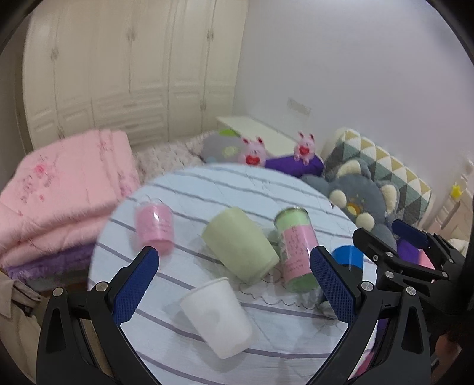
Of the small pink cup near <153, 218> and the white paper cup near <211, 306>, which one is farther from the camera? The small pink cup
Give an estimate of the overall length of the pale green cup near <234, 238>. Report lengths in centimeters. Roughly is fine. About 11 centimeters
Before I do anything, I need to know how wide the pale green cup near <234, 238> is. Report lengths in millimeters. About 73 millimeters
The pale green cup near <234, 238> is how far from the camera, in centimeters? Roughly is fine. About 24 centimeters
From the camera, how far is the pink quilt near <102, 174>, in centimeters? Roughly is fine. About 70 centimeters
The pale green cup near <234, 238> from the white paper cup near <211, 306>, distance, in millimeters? About 100 millimeters
